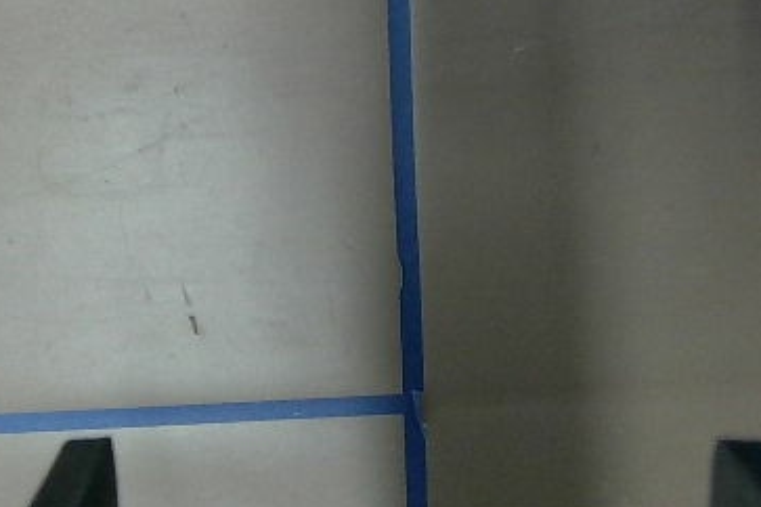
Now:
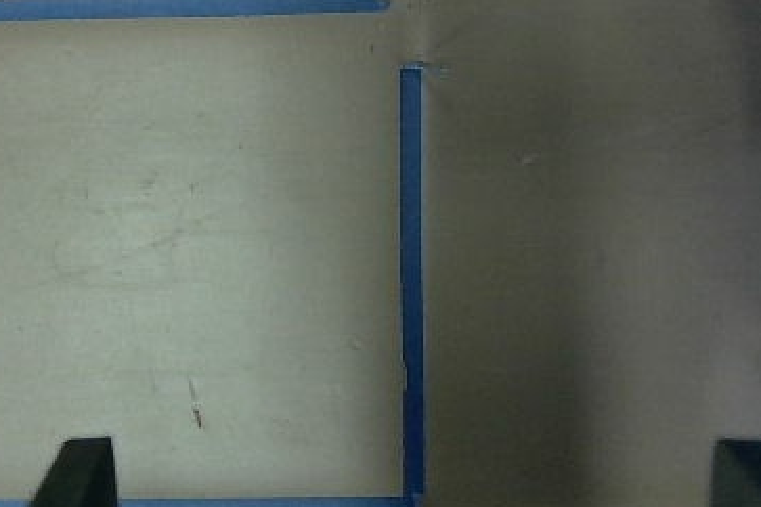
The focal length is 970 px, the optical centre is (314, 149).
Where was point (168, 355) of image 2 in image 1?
[161, 262]
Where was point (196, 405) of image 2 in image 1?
[191, 311]
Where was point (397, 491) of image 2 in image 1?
[396, 388]
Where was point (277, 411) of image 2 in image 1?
[274, 314]
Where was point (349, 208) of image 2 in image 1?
[338, 105]
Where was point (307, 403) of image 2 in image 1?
[303, 305]
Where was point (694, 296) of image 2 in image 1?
[692, 182]
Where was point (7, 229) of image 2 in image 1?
out of view
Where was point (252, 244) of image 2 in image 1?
[241, 146]
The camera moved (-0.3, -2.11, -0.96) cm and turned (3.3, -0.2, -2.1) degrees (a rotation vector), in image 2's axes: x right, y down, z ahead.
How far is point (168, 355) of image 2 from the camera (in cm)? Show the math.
In image 1: (161, 262)
Lens distortion: small
Corrected for the turn = (161, 262) rotated by (-3.3, 0.2, 2.1) degrees = (158, 313)
Shift in y = 313 - 355 = -42 px
Pixels from centre = 313 - 149 = 164 px
Depth = (focal length × move down - pixels from centre × move ahead) / shift = (970 × (-2.11) - 164 × (-0.96)) / (-42) = (-2046.7 - (-157.44)) / (-42) = -1889.26 / (-42) = 45.0 cm
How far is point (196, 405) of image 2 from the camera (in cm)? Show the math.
In image 1: (191, 311)
Lens distortion: small
Corrected for the turn = (191, 311) rotated by (-3.3, 0.2, 2.1) degrees = (186, 364)
Shift in y = 364 - 405 = -41 px
Pixels from centre = 364 - 149 = 215 px
Depth = (focal length × move down - pixels from centre × move ahead) / shift = (970 × (-2.11) - 215 × (-0.96)) / (-41) = (-2046.7 - (-206.4)) / (-41) = -1840.3 / (-41) = 44.9 cm
